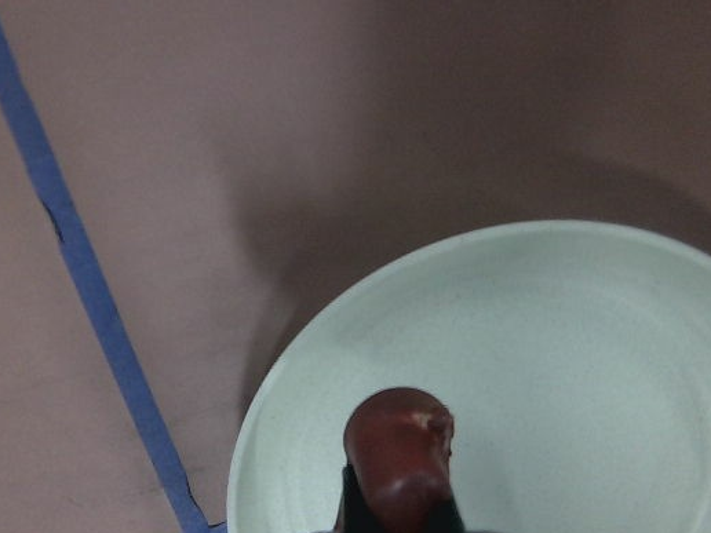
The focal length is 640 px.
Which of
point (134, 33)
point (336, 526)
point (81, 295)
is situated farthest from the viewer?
point (81, 295)

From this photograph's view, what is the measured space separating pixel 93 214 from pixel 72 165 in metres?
0.016

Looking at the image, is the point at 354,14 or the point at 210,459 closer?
the point at 354,14

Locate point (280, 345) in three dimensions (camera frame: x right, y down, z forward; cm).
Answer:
(-2.6, 2.7, 21.8)

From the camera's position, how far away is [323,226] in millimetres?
207

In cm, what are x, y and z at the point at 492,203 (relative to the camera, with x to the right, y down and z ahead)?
(4.4, -2.0, 20.6)

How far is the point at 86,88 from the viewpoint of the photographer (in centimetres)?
19.3

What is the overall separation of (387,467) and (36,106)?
5.91 inches

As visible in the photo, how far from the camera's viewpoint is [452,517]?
0.429ft

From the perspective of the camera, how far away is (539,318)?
21.4cm

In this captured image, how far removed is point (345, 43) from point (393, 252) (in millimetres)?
67

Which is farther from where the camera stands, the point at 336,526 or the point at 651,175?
the point at 651,175

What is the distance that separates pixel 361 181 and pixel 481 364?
0.246 ft

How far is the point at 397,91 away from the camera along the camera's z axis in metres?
0.196

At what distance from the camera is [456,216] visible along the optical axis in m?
0.207

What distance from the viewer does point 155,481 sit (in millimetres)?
231

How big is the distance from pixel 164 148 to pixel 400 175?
0.074 meters

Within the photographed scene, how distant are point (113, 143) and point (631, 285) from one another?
6.72 inches

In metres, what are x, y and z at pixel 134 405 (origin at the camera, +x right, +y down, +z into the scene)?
(-0.078, 0.049, 0.223)

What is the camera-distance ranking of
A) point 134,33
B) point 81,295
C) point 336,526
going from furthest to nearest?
point 81,295 → point 134,33 → point 336,526

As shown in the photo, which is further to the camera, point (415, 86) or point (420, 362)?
point (420, 362)

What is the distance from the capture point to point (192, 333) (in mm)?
216

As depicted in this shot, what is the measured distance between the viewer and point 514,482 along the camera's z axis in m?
0.232
